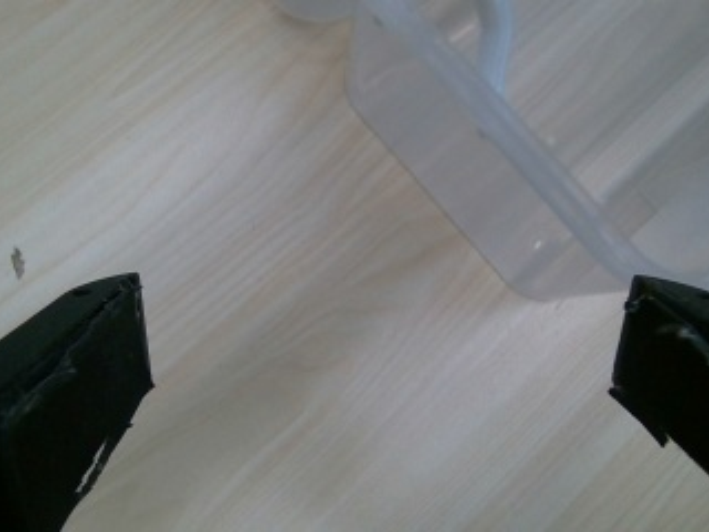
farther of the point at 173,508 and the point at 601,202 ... the point at 601,202
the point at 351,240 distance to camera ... 254 mm
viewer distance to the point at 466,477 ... 240 mm
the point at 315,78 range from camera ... 268 mm
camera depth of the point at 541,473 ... 244 mm
